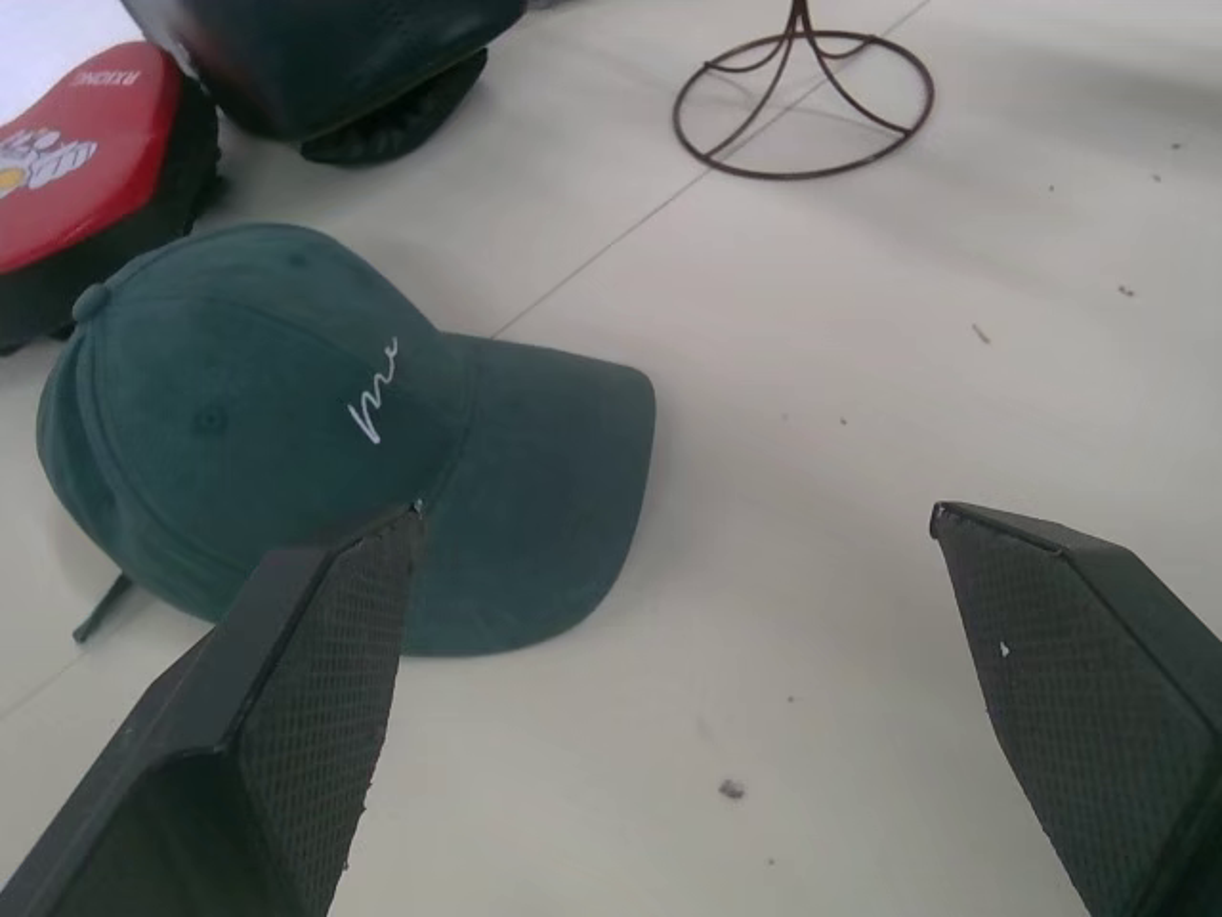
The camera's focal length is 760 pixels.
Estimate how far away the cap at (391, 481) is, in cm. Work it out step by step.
True span ≈ 21.5 cm
Opposite edges: (69, 342), (613, 578)
Apparent span = sqrt((613 - 69)^2 + (578 - 342)^2) = 593 px
Depth = focal length * true span / apparent span = 760 * 21.5 / 593 = 27.6 cm
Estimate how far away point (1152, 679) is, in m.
0.06
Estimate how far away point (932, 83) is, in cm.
45.0
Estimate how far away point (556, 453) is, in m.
0.31
